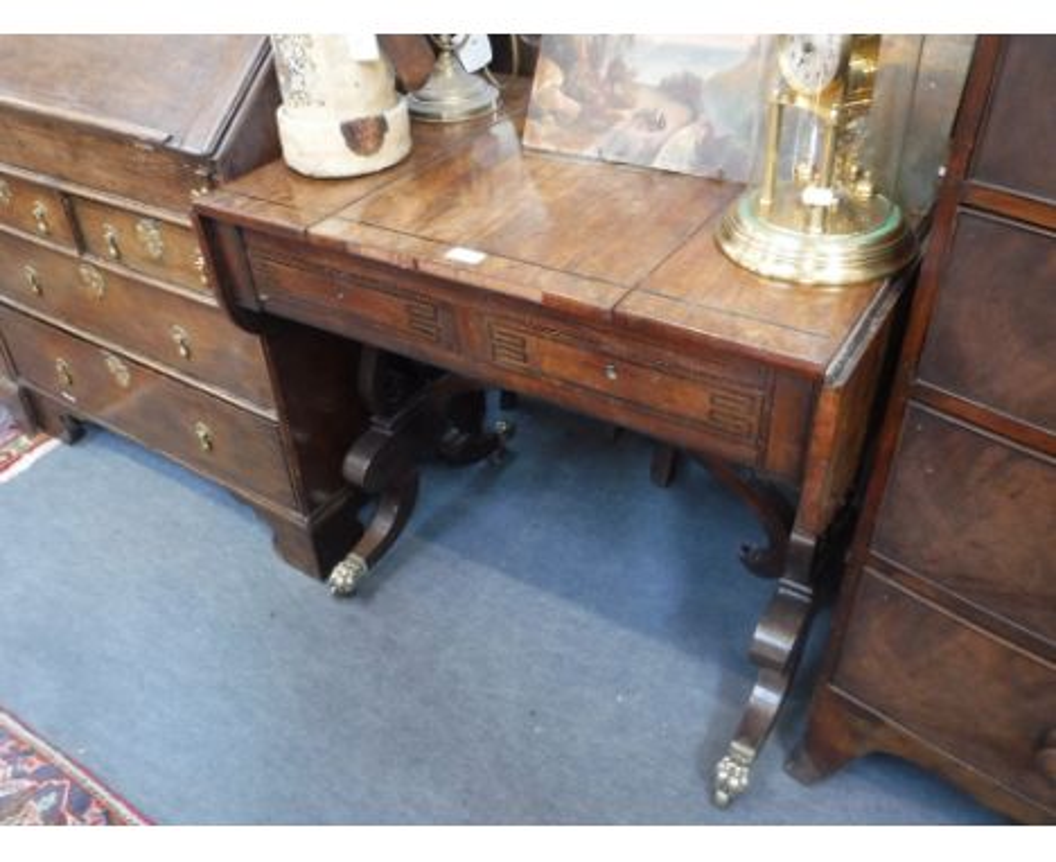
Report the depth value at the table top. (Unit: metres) It's about 1.76 m away.
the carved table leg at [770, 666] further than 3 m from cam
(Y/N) N
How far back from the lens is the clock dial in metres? Around 1.57 m.
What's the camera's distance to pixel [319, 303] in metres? It's roughly 1.92 m from the lens.
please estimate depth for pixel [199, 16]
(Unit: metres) Roughly 2.01 m.
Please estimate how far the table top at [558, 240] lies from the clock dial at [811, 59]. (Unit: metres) 0.37 m or so.
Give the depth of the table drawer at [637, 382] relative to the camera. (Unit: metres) Somewhere near 1.69 m.
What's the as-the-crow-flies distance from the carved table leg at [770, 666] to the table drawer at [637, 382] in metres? 0.54 m or so.
